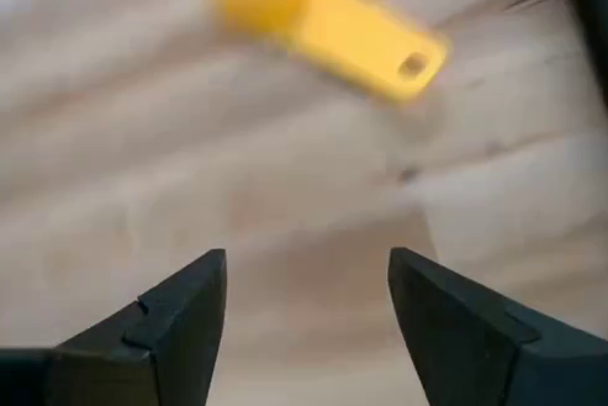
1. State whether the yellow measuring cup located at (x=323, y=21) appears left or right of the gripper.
Right
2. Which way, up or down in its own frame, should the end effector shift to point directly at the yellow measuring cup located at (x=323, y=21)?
Up
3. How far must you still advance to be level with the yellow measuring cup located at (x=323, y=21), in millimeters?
118 mm
